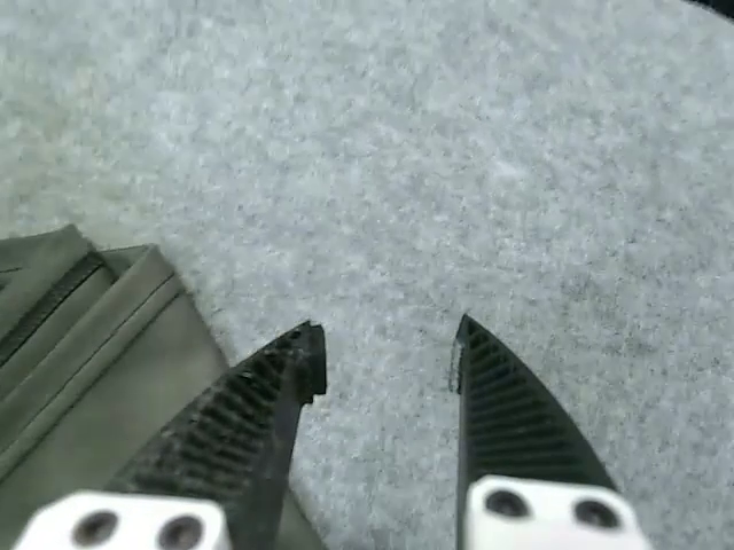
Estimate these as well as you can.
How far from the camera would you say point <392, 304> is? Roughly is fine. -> I'd estimate 20 cm.
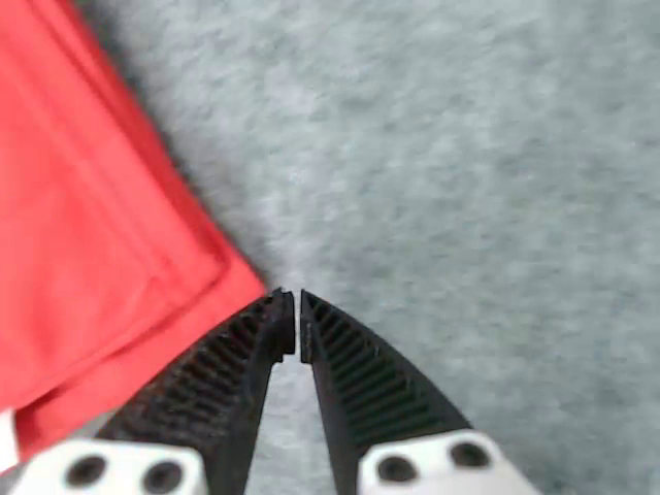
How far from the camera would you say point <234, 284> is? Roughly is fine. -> I'd estimate 15 cm.
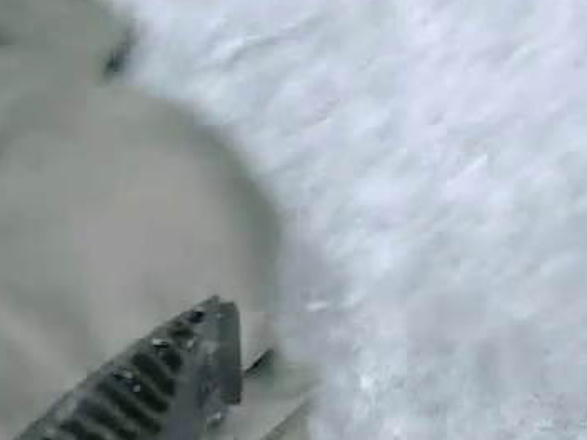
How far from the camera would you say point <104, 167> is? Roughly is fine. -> I'd estimate 22 cm.
